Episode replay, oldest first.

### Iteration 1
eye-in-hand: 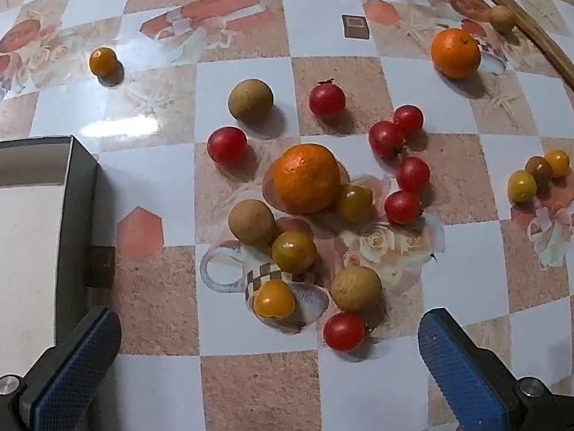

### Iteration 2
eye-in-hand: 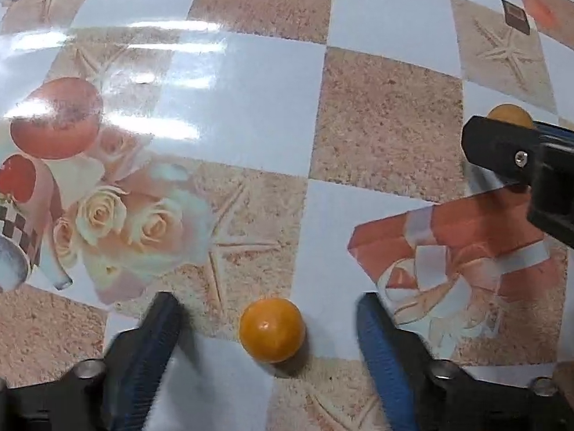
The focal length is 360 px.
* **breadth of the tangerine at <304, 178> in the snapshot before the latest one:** 3.6 centimetres
